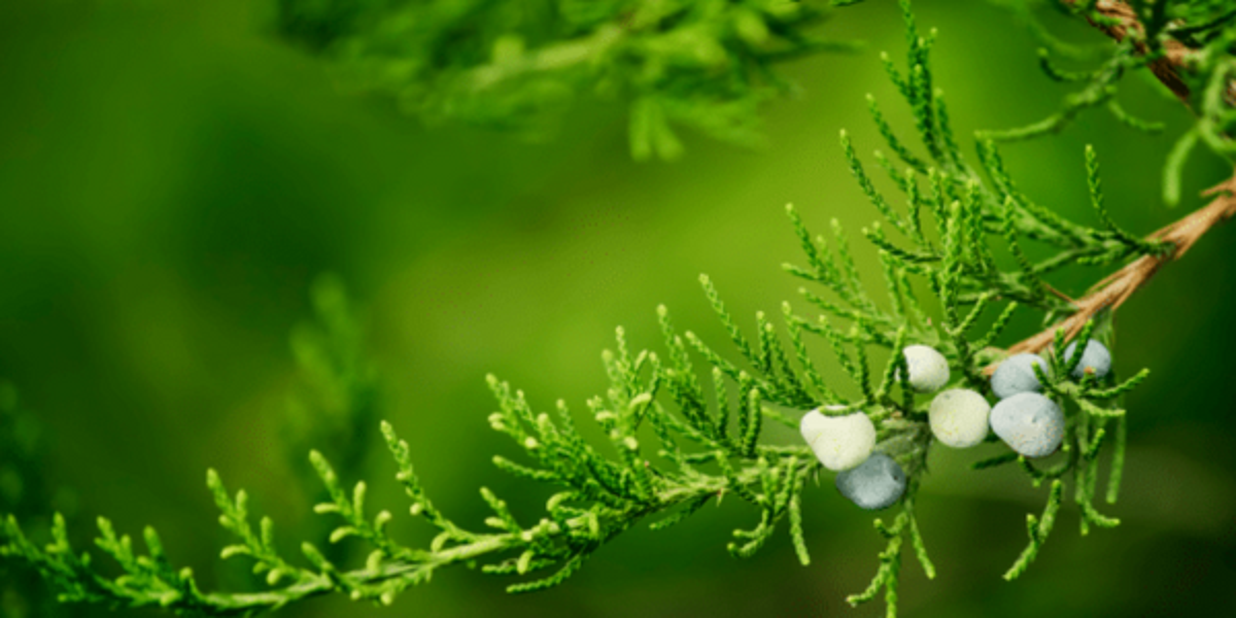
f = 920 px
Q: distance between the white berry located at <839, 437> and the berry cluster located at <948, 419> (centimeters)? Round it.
1 cm.
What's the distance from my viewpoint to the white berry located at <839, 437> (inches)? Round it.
3 in.
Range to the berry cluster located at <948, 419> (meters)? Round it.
0.07 m.
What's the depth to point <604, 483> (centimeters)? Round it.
8 cm.
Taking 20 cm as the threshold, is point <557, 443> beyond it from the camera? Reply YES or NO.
NO.
